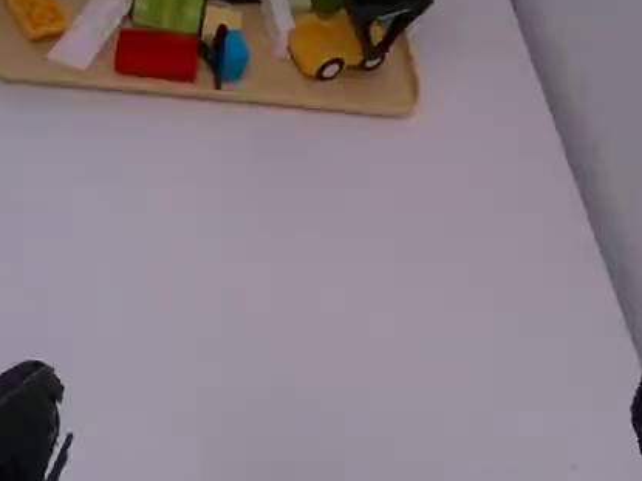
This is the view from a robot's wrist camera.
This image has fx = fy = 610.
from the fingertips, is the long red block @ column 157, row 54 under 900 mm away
yes

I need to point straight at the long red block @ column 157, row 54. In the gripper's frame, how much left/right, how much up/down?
left: 158 mm; down: 58 mm

